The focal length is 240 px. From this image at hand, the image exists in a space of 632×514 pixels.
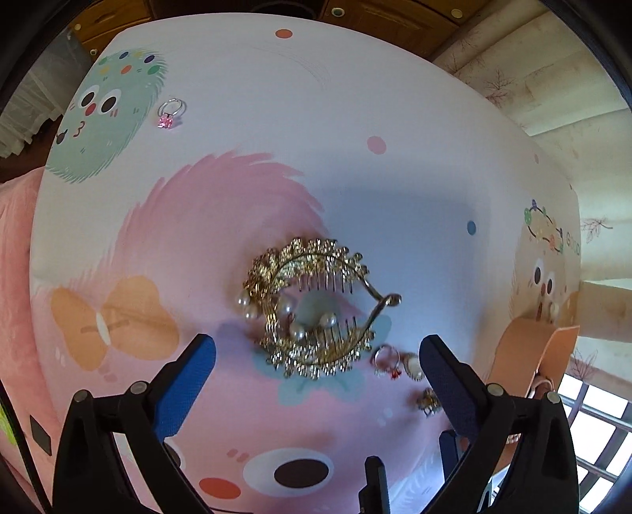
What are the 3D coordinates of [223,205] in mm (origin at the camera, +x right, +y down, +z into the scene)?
(-47, -32, 116)

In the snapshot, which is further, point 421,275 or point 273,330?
point 421,275

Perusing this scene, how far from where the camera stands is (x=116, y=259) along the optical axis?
0.341ft

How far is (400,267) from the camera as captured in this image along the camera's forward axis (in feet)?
0.451

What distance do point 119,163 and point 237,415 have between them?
0.552ft

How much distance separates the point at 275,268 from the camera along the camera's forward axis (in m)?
0.120

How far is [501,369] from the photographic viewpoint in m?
0.153

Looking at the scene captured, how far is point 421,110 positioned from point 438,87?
1.66 inches

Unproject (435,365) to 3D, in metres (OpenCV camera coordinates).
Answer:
(0.051, 0.041, 0.088)

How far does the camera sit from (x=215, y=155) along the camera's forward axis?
0.113m

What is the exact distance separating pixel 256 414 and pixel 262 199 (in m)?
0.124

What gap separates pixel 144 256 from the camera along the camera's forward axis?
0.355 ft

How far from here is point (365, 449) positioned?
14.2 centimetres

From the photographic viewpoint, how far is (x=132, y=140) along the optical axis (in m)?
0.100

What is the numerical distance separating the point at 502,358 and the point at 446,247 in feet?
0.398

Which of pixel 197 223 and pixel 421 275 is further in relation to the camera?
pixel 421 275

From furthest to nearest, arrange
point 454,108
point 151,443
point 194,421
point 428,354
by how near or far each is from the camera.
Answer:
point 454,108
point 194,421
point 428,354
point 151,443

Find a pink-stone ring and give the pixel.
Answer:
(170, 115)
